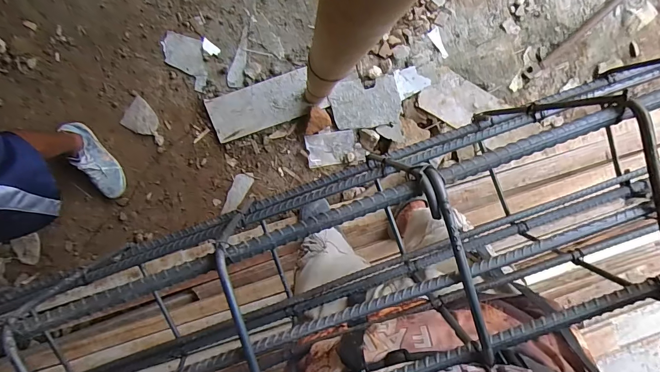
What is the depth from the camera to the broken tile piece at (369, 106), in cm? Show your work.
Edges: (330, 106), (400, 99)
Physical size across the line of sight ≈ 24.3 cm
Apparent size = sqrt((400 - 330)^2 + (106 - 99)^2) = 70 px
Focal length ≈ 360 px
Depth = focal length * physical size / apparent size = 360 * 24.3 / 70 = 125.0 cm
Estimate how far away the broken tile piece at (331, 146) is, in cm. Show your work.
Edges: (307, 157), (365, 149)
Physical size across the line of sight ≈ 20.9 cm
Apparent size = sqrt((365 - 307)^2 + (157 - 149)^2) = 59 px
Depth = focal length * physical size / apparent size = 360 * 20.9 / 59 = 127.5 cm
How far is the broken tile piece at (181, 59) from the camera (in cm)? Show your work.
Edges: (162, 38), (207, 79)
Physical size across the line of sight ≈ 20.7 cm
Apparent size = sqrt((207 - 162)^2 + (79 - 38)^2) = 61 px
Depth = focal length * physical size / apparent size = 360 * 20.7 / 61 = 122.2 cm
